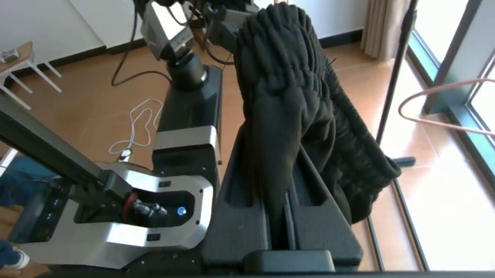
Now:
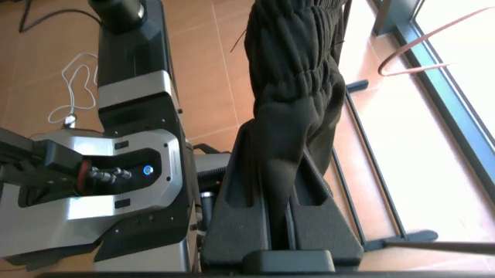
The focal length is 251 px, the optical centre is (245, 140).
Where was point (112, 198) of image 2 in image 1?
[146, 230]
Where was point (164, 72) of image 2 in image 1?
[212, 127]
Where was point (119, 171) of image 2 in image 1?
[157, 206]
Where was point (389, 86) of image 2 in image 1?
[439, 166]
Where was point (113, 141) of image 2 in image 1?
[158, 180]
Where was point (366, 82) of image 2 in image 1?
[413, 159]
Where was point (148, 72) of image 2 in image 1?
[200, 126]
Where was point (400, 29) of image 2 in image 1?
[453, 111]
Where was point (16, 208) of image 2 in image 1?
[71, 222]
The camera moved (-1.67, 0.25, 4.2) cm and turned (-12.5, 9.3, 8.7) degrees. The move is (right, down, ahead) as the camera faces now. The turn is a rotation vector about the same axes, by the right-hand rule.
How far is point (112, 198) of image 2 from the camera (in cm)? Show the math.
In image 1: (146, 230)
Lens distortion: small
Corrected for the turn = (146, 230) rotated by (12.5, -9.3, -8.7) degrees = (115, 193)
Parallax in y = 193 - 198 = -5 px, too small to triangulate
Depth ≈ 40.6 cm
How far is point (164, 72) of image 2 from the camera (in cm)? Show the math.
In image 1: (212, 127)
Lens distortion: small
Corrected for the turn = (212, 127) rotated by (12.5, -9.3, -8.7) degrees = (161, 78)
Parallax in y = 78 - 72 = 6 px, too small to triangulate
Depth ≈ 48.3 cm
